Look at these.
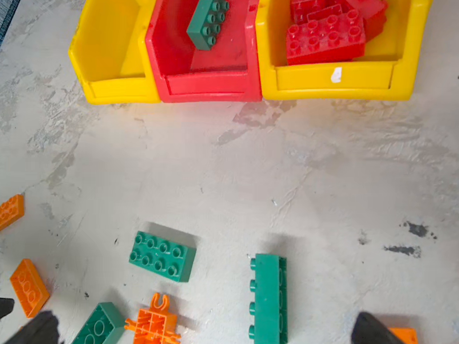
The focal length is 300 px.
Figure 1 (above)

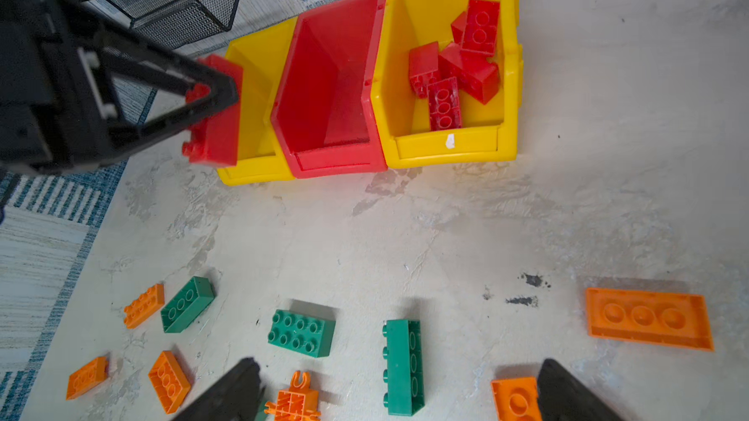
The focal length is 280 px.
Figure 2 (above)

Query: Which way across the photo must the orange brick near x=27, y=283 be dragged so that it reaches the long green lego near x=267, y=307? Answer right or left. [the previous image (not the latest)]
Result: Right.
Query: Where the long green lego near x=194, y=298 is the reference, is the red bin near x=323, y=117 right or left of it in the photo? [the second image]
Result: Right.
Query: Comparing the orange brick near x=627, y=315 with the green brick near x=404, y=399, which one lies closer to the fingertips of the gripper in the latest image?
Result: The green brick.
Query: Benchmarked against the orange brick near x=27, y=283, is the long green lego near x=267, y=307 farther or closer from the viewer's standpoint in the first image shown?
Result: Closer.
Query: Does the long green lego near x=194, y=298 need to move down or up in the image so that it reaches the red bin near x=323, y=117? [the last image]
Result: Up.
